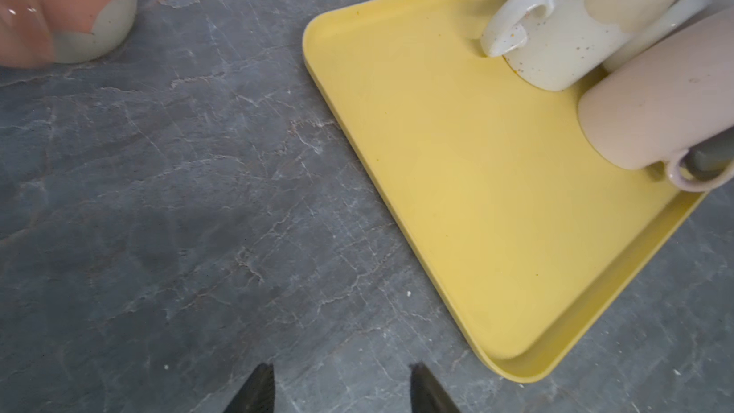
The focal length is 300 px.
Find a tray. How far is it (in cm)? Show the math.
Position in the image: (531, 227)
Endpoints: (368, 2), (611, 302)
Span in the image = sqrt((611 - 368)**2 + (302 - 2)**2) = 386 px
True span ~ 27.2 cm
Depth = focal length * true span / span in the image = 300 * 27.2 / 386 = 21.1 cm
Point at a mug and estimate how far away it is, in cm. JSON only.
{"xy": [695, 84], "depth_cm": 20.3}
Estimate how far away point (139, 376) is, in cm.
14.6
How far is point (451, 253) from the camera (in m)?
0.20
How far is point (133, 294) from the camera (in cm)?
15.5
